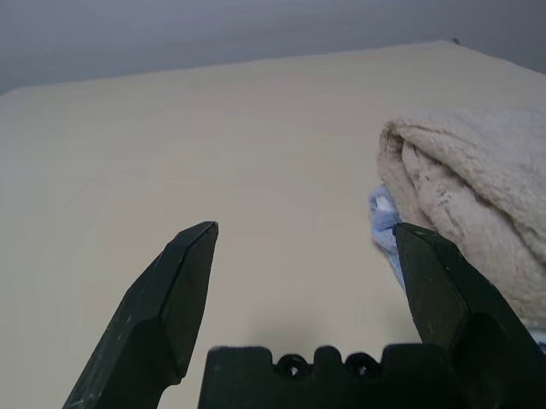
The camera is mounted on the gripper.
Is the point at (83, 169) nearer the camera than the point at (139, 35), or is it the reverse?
point at (83, 169)
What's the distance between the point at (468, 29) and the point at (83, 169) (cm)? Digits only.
88.4
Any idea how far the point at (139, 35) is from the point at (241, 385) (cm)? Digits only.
89.4
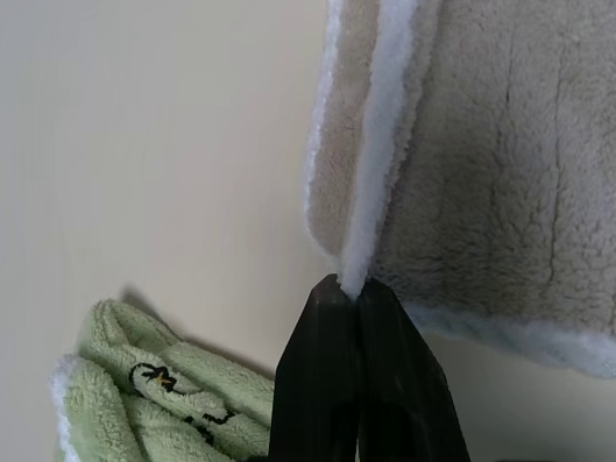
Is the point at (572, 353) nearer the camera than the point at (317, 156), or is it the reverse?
point at (572, 353)
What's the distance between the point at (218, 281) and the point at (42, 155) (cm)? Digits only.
14.6
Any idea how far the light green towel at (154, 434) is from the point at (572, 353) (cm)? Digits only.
12.5
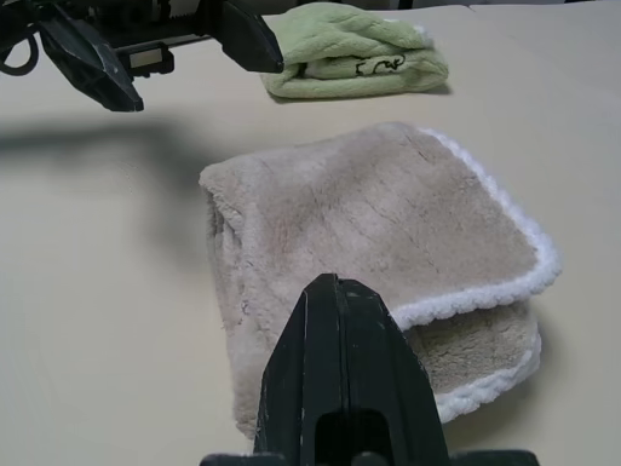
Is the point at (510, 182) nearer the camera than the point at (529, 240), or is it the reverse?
point at (529, 240)
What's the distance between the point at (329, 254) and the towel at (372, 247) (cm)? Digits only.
1.9
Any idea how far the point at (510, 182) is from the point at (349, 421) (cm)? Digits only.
31.5
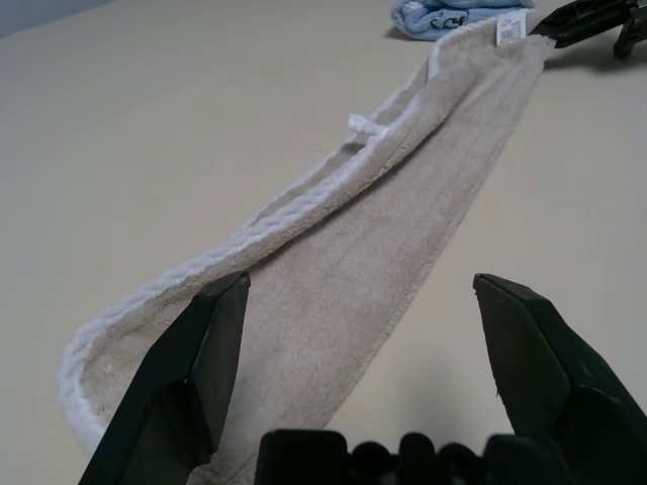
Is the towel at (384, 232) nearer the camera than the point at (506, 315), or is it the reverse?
point at (506, 315)
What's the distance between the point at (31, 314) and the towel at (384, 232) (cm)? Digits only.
21.1
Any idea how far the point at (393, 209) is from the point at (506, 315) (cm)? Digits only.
15.7
